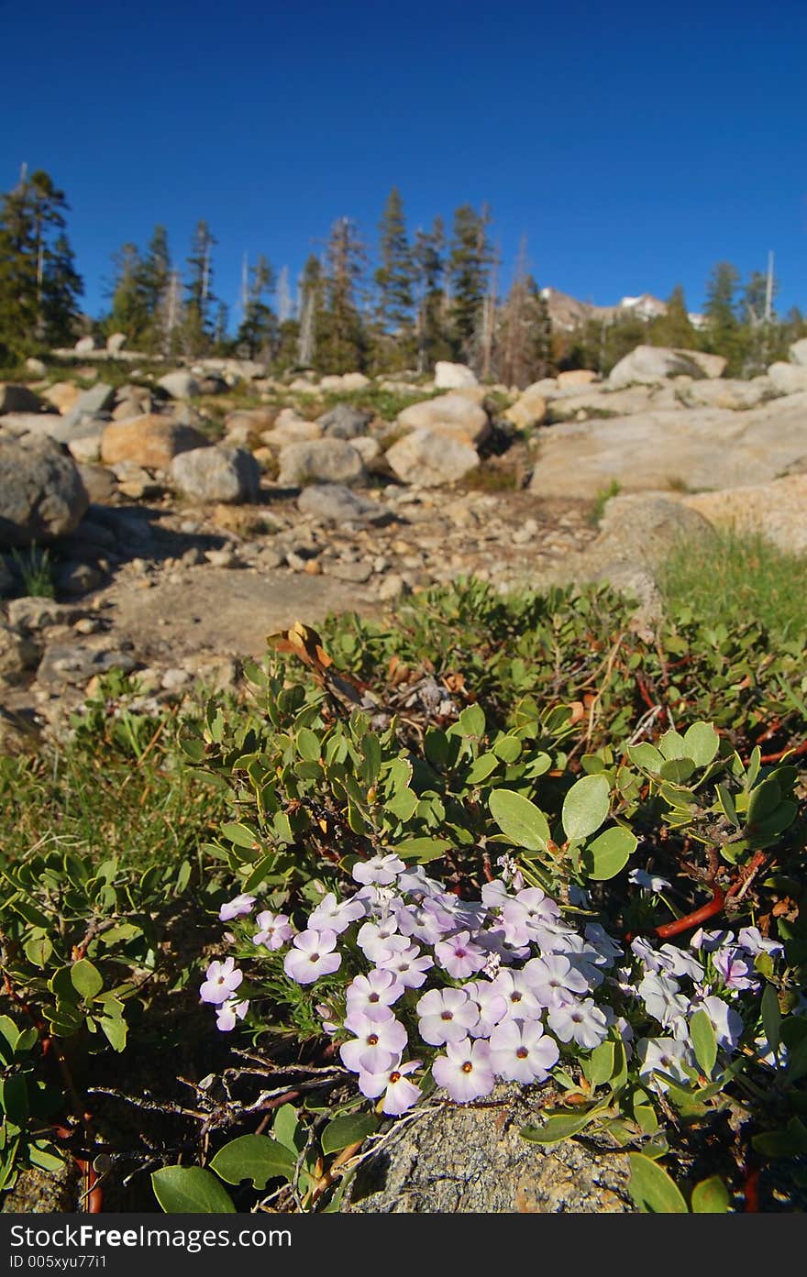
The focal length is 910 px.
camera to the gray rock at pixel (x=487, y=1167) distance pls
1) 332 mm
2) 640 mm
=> 1) 332 mm
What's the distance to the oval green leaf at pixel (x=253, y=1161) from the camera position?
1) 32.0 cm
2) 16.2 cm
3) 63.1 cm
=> 1) 32.0 cm
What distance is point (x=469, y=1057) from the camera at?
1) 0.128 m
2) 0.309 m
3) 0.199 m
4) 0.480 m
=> 2) 0.309 m
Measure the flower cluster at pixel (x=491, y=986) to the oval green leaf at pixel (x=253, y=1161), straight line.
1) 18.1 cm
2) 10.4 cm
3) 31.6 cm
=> 2) 10.4 cm
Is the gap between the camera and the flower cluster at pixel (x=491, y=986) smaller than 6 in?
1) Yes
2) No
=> 2) No
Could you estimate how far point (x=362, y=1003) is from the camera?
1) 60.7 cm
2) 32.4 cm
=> 2) 32.4 cm
